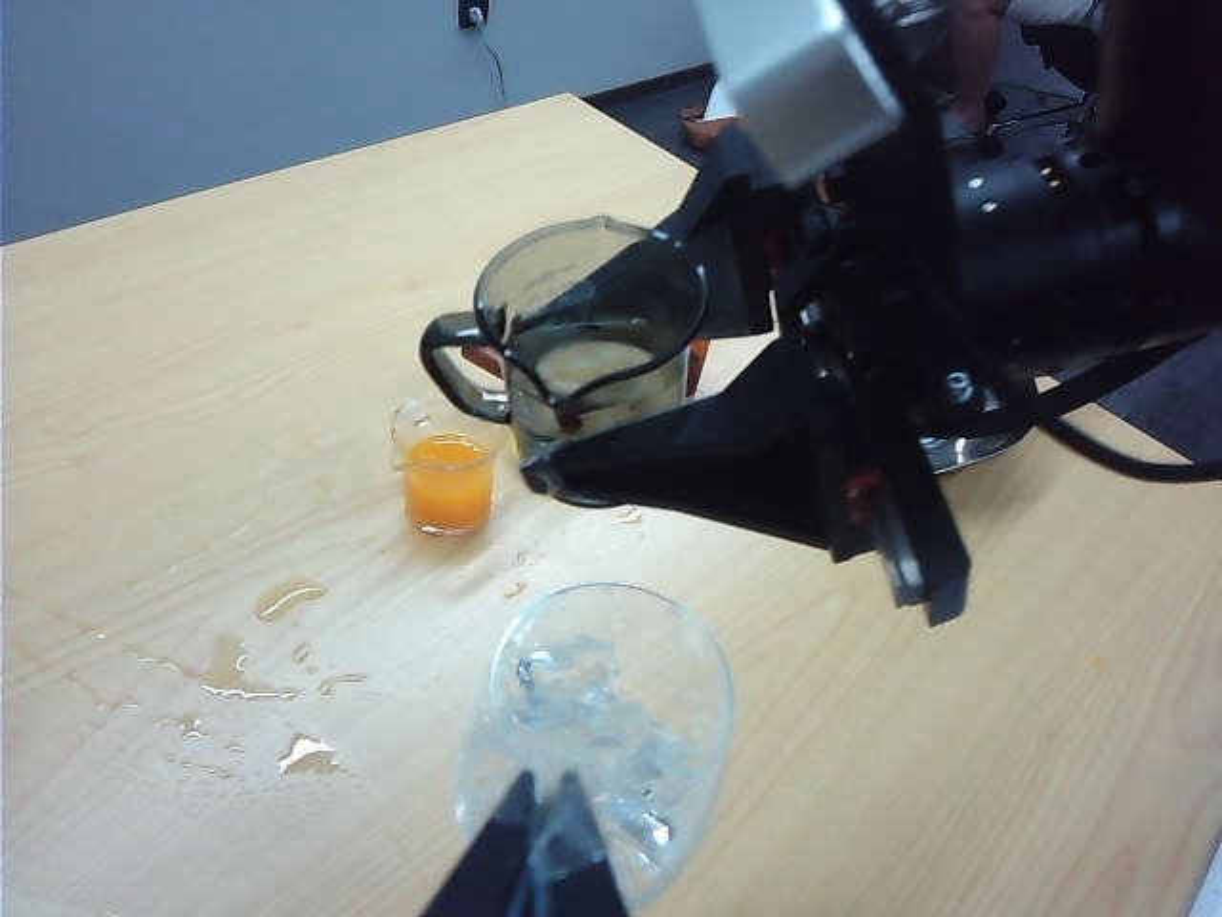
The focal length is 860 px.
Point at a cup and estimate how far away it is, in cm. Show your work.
Position in the image: (592, 304)
Endpoints: (434, 379), (704, 283)
Size in pixels = √((704 - 434)² + (379 - 283)²) = 287 px
Actual size ≈ 7.9 cm
Distance = focal length × actual size / size in pixels = 860 × 7.9 / 287 = 23.7 cm
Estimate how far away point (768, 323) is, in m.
0.270
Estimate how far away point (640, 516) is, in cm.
53.2
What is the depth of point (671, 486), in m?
0.223
